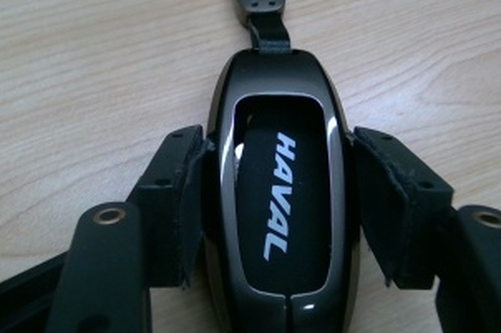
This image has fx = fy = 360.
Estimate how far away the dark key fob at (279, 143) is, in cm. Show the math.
Real size ≈ 3.3 cm
Edges: (213, 143), (347, 143)
Size in the image = 347 - 213 = 134 px
Distance = focal length * real size / size in the image = 360 * 3.3 / 134 = 8.9 cm
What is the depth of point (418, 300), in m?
0.102
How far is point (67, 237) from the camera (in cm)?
10.5
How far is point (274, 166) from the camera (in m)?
0.089
